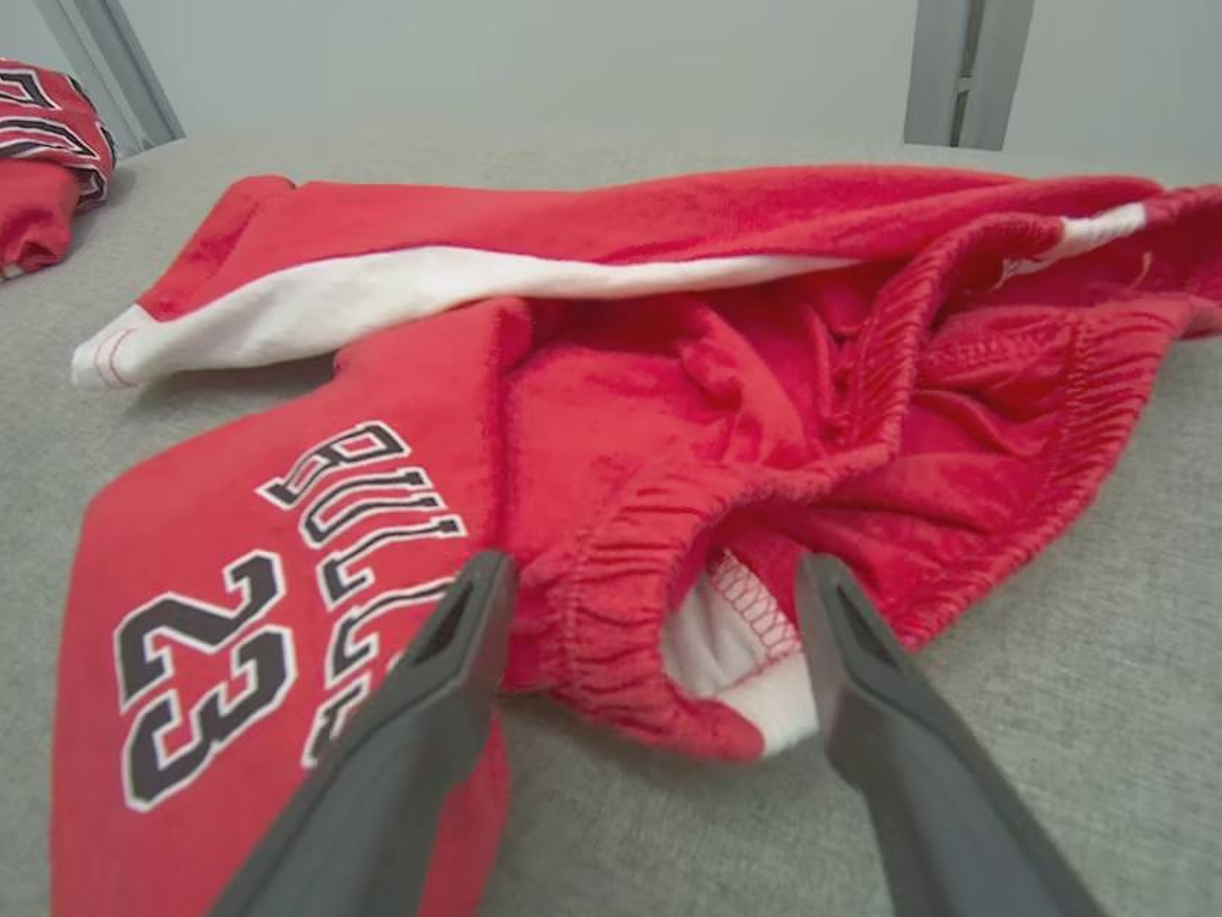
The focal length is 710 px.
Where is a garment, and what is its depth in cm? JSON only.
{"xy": [695, 375], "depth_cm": 16.1}
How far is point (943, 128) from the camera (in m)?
0.547
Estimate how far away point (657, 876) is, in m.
0.110
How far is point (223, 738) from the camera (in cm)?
10.0
